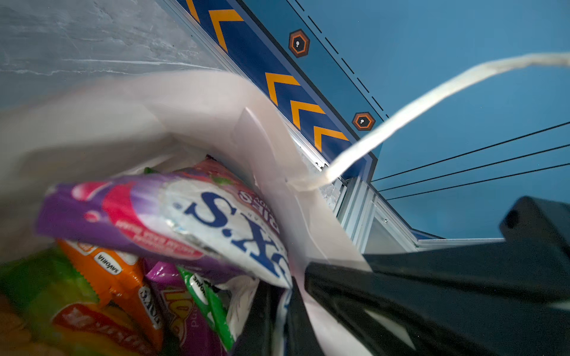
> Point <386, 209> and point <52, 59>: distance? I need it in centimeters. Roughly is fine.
72 cm
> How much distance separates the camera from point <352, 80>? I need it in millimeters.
378 mm
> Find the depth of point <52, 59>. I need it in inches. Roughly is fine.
11 in
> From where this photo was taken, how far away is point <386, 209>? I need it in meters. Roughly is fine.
0.56 m
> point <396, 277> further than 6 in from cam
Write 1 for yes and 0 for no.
0
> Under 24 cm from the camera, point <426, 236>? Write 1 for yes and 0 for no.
0
